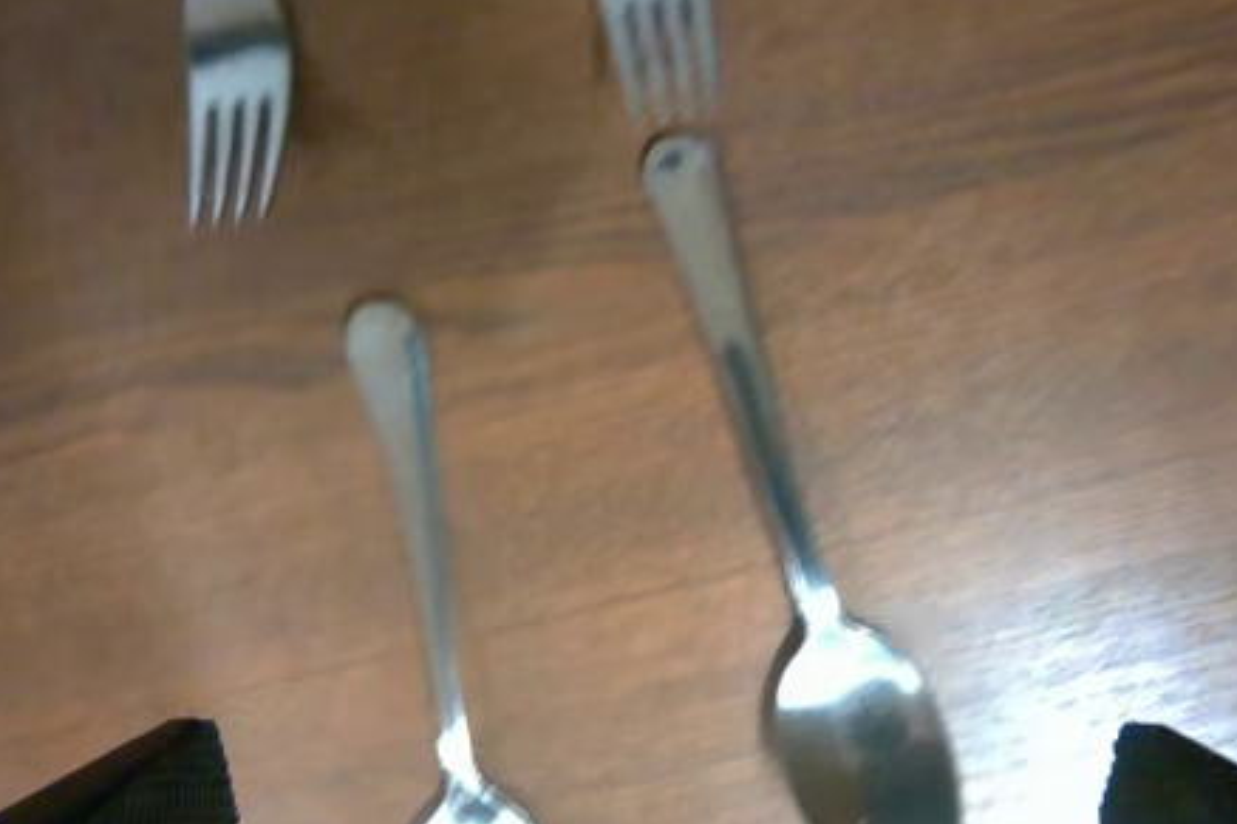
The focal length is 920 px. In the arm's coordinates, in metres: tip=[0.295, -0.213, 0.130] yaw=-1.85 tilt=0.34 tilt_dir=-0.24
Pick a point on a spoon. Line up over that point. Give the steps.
Spoon: at (856, 734)
Where the gripper would land: (667, 517)
Error right in the image ≈ 0.047 m
Error up in the image ≈ -0.052 m
Image right, in the arm's axes = (cos(yaw), sin(yaw)) = (cos(-1.85), sin(-1.85)) = (-0.276, -0.961)
Image up, in the arm's axes = (-sin(yaw), cos(yaw)) = (0.961, -0.276)
Move = error right × image right + error up × image up = 0.047 × (-0.276, -0.961) + (-0.052) × (0.961, -0.276) = (-0.063, -0.031) m
Target = tip + move = (0.295, -0.213) + (-0.063, -0.031) = (0.232, -0.244) m
Distance to move = √((-0.063)² + (-0.031)²) = 0.070 m
Already lined up (within 0.02 m)? 0.070 ≥ 0.02, so no
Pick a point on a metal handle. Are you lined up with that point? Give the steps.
Metal handle: at (680, 168)
Where the gripper would land: (667, 517)
Error right in the image ≈ 0.002 m
Error up in the image ≈ 0.086 m
Image right, in the arm's axes = (cos(yaw), sin(yaw)) = (cos(-1.85), sin(-1.85)) = (-0.276, -0.961)
Image up, in the arm's axes = (-sin(yaw), cos(yaw)) = (0.961, -0.276)
Move = error right × image right + error up × image up = 0.002 × (-0.276, -0.961) + 0.086 × (0.961, -0.276) = (0.082, -0.026) m
Target = tip + move = (0.295, -0.213) + (0.082, -0.026) = (0.377, -0.239) m
Distance to move = √(0.082² + (-0.026)²) = 0.086 m
Lined up (within 0.02 m)? 0.086 ≥ 0.02, so no
